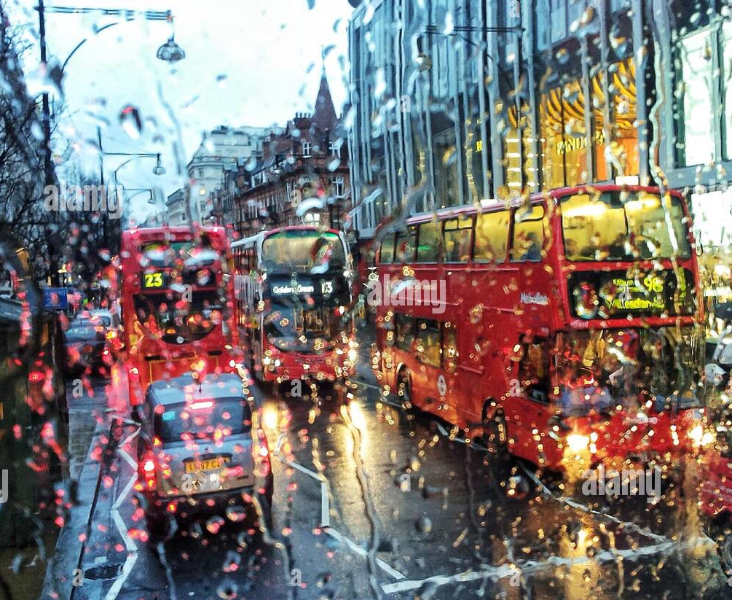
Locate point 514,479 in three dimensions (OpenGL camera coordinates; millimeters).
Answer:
(1847, -2228, -10172)

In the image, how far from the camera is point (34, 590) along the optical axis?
6702 millimetres

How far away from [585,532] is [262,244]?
11.6 meters

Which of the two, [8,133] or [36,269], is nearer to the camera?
[8,133]

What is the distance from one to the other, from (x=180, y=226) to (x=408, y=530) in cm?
1154

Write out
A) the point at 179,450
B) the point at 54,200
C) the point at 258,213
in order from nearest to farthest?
1. the point at 179,450
2. the point at 54,200
3. the point at 258,213

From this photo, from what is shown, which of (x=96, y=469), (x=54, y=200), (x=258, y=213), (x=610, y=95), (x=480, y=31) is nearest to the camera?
(x=96, y=469)

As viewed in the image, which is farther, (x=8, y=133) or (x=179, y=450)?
(x=8, y=133)

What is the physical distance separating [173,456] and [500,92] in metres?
21.4

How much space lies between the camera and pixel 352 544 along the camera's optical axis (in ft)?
25.5

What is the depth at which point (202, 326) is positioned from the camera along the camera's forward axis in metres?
17.5

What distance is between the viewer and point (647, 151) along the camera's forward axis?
2069 centimetres

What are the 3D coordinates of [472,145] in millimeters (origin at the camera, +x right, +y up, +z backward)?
(3799, 5501, -29634)

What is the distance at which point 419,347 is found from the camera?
14.8 m

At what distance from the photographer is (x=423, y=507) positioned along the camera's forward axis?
902cm

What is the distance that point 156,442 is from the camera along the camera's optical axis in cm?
846

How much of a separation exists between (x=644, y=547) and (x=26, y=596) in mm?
5192

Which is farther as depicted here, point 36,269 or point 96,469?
point 36,269

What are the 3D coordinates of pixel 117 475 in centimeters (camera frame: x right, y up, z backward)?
(-330, -234, -1114)

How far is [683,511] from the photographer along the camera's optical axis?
8.35m

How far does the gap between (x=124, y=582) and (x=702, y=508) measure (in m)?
5.13

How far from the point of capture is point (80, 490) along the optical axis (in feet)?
33.7

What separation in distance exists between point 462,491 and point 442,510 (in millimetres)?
872
